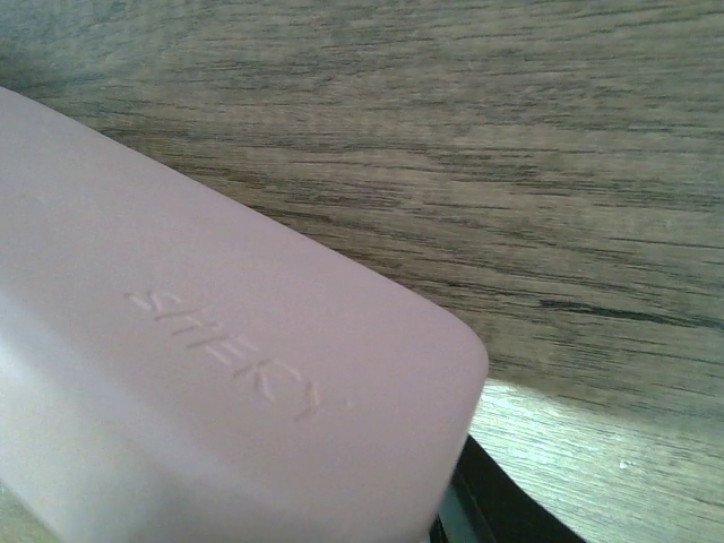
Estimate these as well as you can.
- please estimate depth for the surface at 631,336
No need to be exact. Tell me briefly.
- Looks like 92 mm.
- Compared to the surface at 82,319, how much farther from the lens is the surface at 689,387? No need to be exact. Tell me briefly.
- Estimated 29 mm.
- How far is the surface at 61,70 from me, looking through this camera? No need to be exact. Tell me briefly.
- Roughly 143 mm.
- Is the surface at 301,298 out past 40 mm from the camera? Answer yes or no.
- Yes.
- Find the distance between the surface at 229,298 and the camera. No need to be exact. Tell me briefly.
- Roughly 76 mm.
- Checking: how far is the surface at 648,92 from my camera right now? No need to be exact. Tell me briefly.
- The surface at 648,92 sits about 81 mm away.
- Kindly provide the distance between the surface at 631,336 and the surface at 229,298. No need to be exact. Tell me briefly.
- Estimated: 82 mm.
